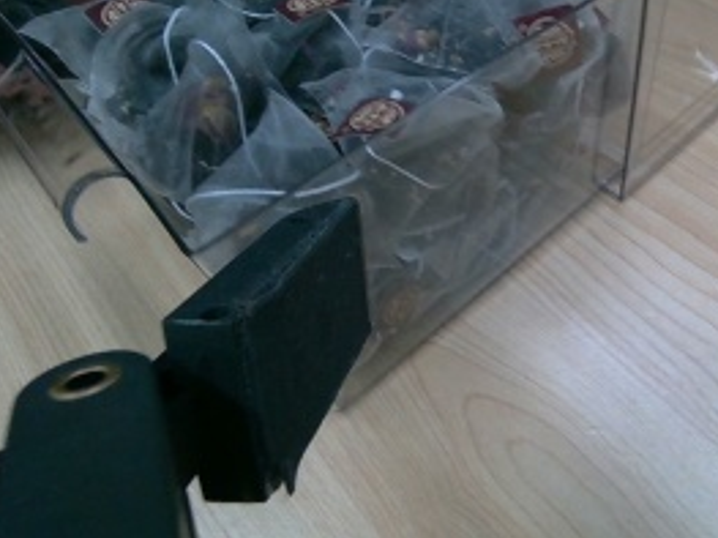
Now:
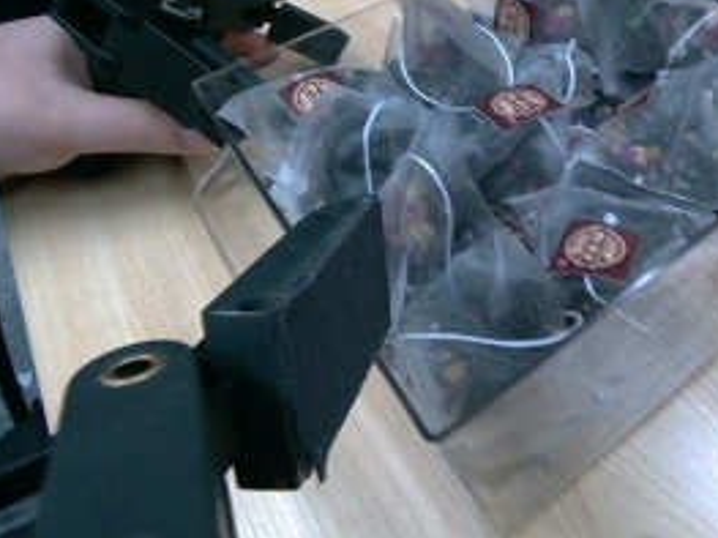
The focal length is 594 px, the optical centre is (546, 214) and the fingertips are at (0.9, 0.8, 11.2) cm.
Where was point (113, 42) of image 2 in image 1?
out of view
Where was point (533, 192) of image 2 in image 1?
[325, 77]
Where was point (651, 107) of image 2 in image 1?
out of view
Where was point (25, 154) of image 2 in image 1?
out of view
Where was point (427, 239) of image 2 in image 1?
[223, 120]
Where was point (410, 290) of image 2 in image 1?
[210, 169]
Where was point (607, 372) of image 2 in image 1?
[407, 234]
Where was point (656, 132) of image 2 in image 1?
[435, 17]
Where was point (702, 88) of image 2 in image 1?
out of view
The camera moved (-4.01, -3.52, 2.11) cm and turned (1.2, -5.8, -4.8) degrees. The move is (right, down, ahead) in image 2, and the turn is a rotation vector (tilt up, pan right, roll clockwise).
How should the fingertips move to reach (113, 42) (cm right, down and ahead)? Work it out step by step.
Match in image 1: out of view, so can't triangulate
Estimated depth ≈ 23.5 cm
Right of the camera ≈ -17.3 cm
Down from the camera ≈ -6.9 cm
From the fingertips = (right, down, depth) - fingertips = (-17.3, -6.9, 23.5) - (0.9, 0.8, 11.2) = (-18.2, -7.7, 12.3) cm
Is that point where the fingertips would close? no
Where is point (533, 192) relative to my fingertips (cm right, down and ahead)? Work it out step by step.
Match in image 1: (325, 77)
Lens distortion: small
Corrected for the turn = (325, 77) rotated by (-1.2, 5.8, 4.8) degrees = (403, 79)
Shift in x = 403 - 533 = -130 px
Pixels from centre = 403 - 546 = -143 px
Depth = (focal length × move right - pixels from centre × move ahead) / shift = (594 × (-4.01) - (-143) × 2.11) / (-130) = (-2381.94 - (-301.73)) / (-130) = -2080.21 / (-130) = 16.0 cm
Right of the camera = (x - centre x) × depth / focal length = (533 - 546) × 16.0 / 594 = -0.4 cm
Down from the camera = (y - centre y) × depth / focal length = (192 - 214) × 16.0 / 594 = -0.6 cm
From the fingertips = (right, down, depth) - fingertips = (-0.4, -0.6, 16.0) - (0.9, 0.8, 11.2) = (-1.3, -1.4, 4.8) cm
Is that point where the fingertips would close? no
